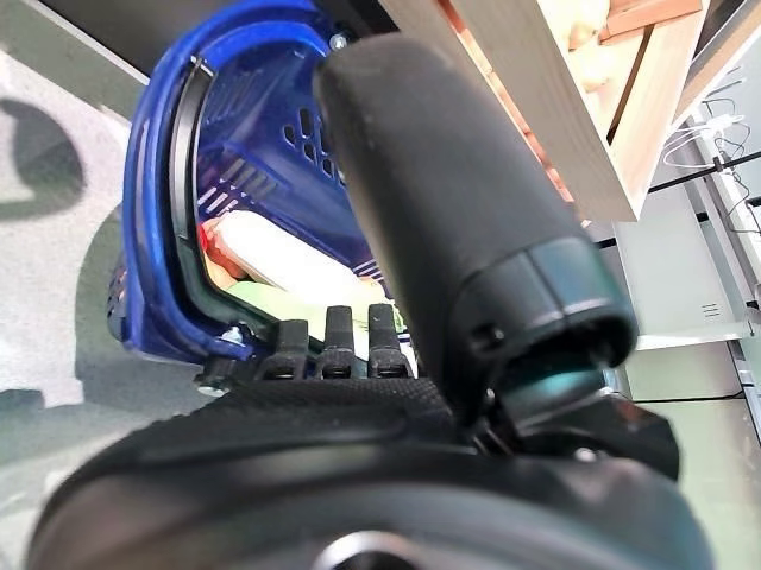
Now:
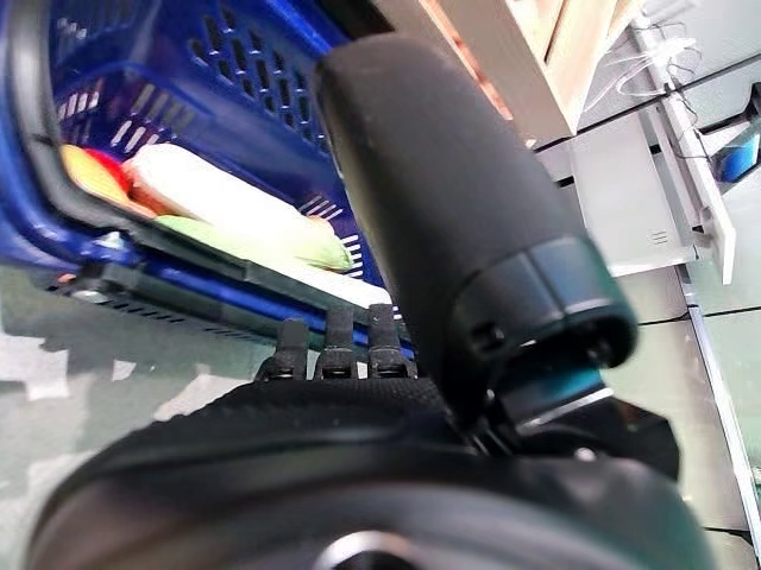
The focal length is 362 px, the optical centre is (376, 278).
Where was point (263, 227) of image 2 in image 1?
[330, 295]
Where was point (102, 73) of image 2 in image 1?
[206, 150]
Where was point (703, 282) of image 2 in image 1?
[758, 359]
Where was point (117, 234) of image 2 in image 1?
[236, 330]
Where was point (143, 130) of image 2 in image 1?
[225, 195]
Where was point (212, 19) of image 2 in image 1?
[307, 110]
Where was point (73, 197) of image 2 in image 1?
[207, 296]
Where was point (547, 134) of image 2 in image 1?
[610, 220]
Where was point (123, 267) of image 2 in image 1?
[241, 362]
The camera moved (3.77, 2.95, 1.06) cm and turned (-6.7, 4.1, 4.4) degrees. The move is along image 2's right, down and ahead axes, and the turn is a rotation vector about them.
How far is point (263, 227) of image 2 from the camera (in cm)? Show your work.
In image 1: (330, 295)
Lens distortion: small
With the camera's turn undone = (330, 295) rotated by (6.7, -4.1, -4.4) degrees = (303, 257)
Disparity in x = 303 - 263 = 40 px
Pixels from centre = 303 - 376 = -73 px
Depth = (focal length × move right - pixels from centre × move ahead) / disparity = (362 × 3.77 - (-73) × 1.06) / 40 = (1364.74 - (-77.38)) / 40 = 1442.12 / 40 = 36.1 cm
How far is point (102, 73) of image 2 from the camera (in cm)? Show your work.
In image 1: (206, 150)
Lens distortion: small
With the camera's turn undone = (206, 150) rotated by (6.7, -4.1, -4.4) degrees = (152, 110)
Disparity in x = 152 - 102 = 50 px
Pixels from centre = 152 - 376 = -224 px
Depth = (focal length × move right - pixels from centre × move ahead) / disparity = (362 × 3.77 - (-224) × 1.06) / 50 = (1364.74 - (-237.44)) / 50 = 1602.18 / 50 = 32.0 cm
